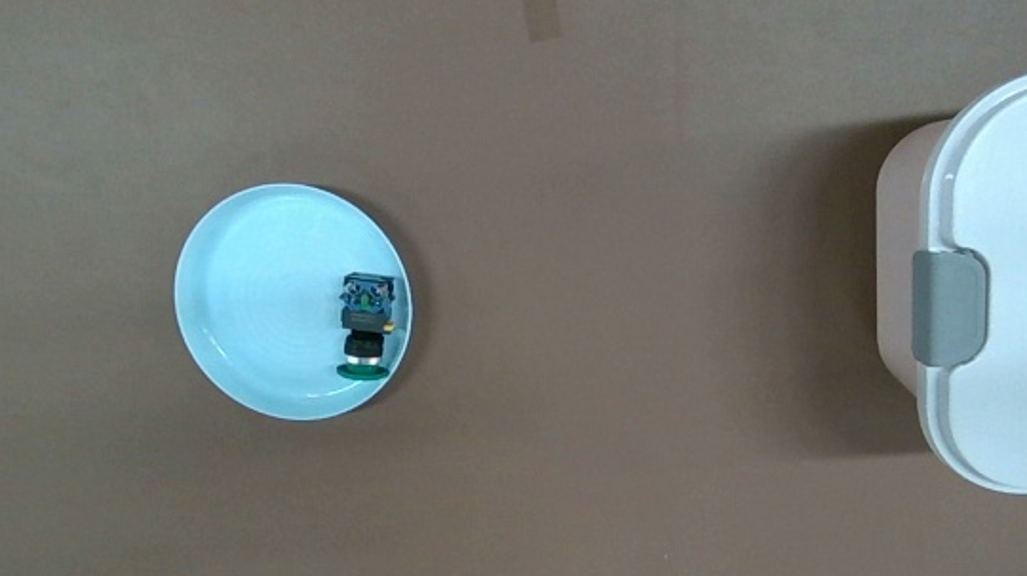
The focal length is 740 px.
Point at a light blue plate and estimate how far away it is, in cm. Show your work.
Location: (255, 295)
Edges: (175, 303), (411, 303)
Apparent size = 411 − 175 = 236 px
True size ≈ 18.5 cm
Distance from the camera = focal length × true size ÷ apparent size = 740 × 18.5 ÷ 236 = 58.0 cm
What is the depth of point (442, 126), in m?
0.54
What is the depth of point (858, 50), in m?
0.51
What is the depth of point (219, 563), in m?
0.64
